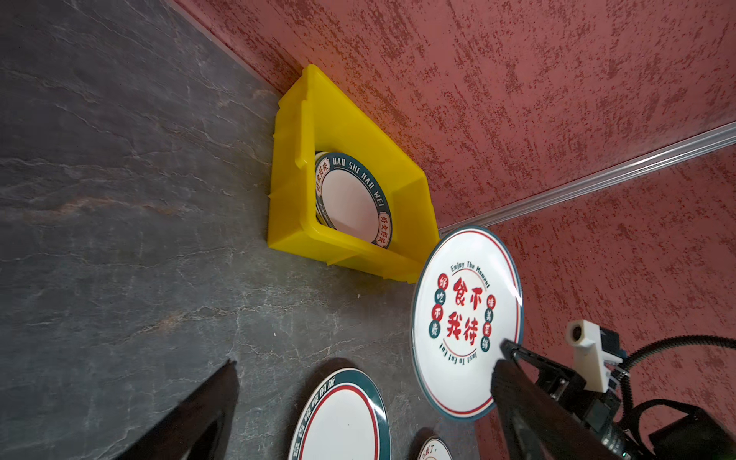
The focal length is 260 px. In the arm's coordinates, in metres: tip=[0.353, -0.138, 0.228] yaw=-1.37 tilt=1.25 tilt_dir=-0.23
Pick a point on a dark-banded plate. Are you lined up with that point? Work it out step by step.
Dark-banded plate: pixel (351, 199)
Going straight down, the gripper lands at: (154, 391)
Gap right in the picture: about 0.178 m
Gap up in the picture: about 0.274 m
Picture right, in the arm's axes = (cos(yaw), sin(yaw)) = (cos(-1.37), sin(-1.37)) = (0.199, -0.980)
Picture up, in the arm's axes = (-sin(yaw), cos(yaw)) = (0.980, 0.199)
Move = gap right * picture right + gap up * picture up = 0.178 * (0.199, -0.980) + 0.274 * (0.980, 0.199) = (0.304, -0.120) m
Target = tip + move = (0.353, -0.138) + (0.304, -0.120) = (0.657, -0.258) m
Length of the move = sqrt(0.304^2 + (-0.120)^2) = 0.327 m
Lined up (within 0.02 m)? 0.327 >= 0.02, so no
